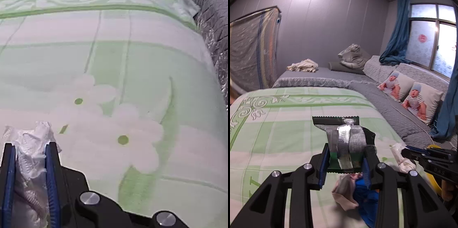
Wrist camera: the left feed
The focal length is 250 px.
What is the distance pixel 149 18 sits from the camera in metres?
0.359

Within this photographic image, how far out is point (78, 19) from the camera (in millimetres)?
363

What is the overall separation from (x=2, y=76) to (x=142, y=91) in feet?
0.551

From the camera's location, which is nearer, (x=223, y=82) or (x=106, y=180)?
(x=106, y=180)

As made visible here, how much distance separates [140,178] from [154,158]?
0.022 m

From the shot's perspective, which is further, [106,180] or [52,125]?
[52,125]

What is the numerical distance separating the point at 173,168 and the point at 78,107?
4.25 inches

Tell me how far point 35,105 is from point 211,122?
18.4 cm

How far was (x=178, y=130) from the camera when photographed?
0.732ft

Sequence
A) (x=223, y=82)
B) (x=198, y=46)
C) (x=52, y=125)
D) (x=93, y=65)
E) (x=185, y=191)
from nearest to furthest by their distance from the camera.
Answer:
1. (x=185, y=191)
2. (x=52, y=125)
3. (x=93, y=65)
4. (x=198, y=46)
5. (x=223, y=82)

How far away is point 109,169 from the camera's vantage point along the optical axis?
7.70 inches

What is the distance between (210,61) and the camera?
0.361 metres

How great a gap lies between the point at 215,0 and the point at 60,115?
0.762 meters

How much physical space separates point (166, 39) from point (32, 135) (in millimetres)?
250

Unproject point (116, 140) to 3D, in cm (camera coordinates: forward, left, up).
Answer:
(21.5, -0.3, -2.2)

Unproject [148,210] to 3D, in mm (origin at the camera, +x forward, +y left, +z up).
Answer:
(173, -29, -69)

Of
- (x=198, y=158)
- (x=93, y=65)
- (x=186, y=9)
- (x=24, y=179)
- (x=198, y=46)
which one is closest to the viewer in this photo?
(x=24, y=179)

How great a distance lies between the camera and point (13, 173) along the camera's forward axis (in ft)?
0.304

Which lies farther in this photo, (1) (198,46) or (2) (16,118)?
(1) (198,46)

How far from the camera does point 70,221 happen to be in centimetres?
7.5

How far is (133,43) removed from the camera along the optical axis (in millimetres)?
313

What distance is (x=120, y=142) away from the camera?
0.700 ft

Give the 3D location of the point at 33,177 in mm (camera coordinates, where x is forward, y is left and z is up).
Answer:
(113, 37, -31)
